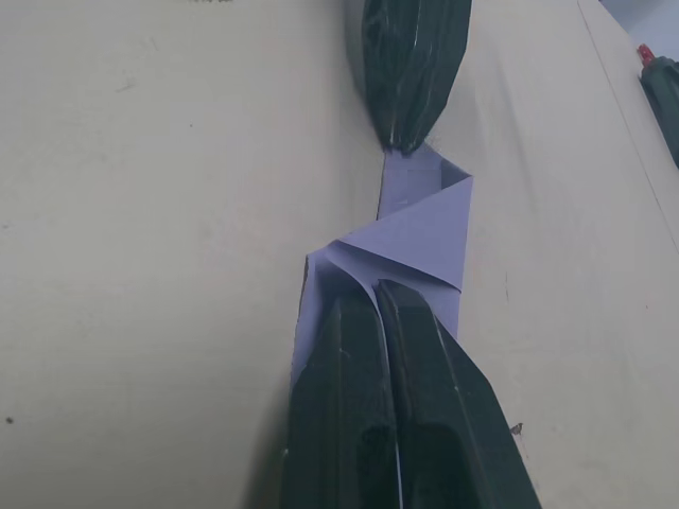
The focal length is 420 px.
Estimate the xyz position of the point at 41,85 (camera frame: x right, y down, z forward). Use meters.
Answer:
(-0.059, -0.033, 0.081)

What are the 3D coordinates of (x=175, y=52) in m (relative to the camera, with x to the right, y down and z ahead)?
(-0.041, -0.049, 0.102)

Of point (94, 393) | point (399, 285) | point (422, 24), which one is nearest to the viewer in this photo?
point (94, 393)

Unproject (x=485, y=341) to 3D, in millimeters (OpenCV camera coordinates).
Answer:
(46, 28, 130)

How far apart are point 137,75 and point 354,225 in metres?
0.063

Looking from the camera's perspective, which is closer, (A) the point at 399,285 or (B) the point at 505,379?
(A) the point at 399,285

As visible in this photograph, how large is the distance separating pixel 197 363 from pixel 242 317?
13 mm

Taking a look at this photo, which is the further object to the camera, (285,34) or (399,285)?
(285,34)

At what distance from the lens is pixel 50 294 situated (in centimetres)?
6.9

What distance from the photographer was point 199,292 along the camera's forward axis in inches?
3.25

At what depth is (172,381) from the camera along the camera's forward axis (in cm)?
7.4

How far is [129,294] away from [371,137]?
88 millimetres

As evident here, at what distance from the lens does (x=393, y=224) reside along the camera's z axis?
11.3cm

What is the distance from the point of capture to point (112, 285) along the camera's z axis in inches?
2.93

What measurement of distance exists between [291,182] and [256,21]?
56 mm

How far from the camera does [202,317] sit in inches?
3.19

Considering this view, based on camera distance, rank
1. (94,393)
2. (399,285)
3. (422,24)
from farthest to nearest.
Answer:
(422,24)
(399,285)
(94,393)

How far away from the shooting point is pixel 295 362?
8.9cm

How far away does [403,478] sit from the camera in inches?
2.37

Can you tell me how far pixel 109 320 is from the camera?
2.85 inches

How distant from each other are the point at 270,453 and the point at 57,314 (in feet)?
0.148

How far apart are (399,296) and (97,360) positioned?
0.184 feet

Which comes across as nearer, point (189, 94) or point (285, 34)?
point (189, 94)
